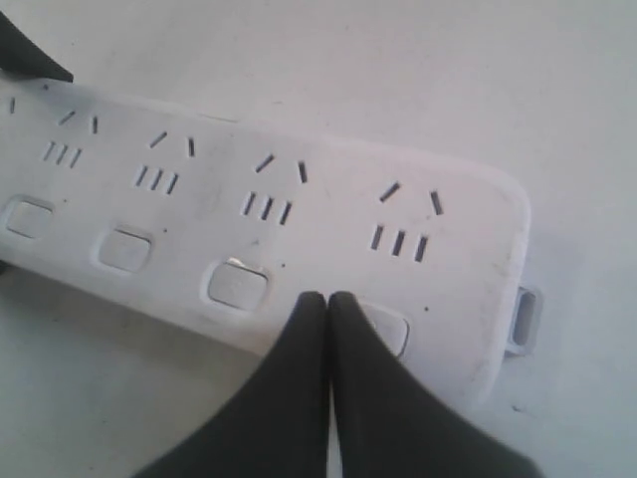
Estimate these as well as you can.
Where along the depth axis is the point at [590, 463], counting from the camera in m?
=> approx. 0.133 m
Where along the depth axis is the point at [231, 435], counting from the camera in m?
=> approx. 0.068 m
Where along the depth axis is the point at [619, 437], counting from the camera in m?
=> approx. 0.135 m
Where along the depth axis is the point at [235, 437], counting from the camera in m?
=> approx. 0.067 m
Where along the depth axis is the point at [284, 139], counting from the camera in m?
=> approx. 0.154 m
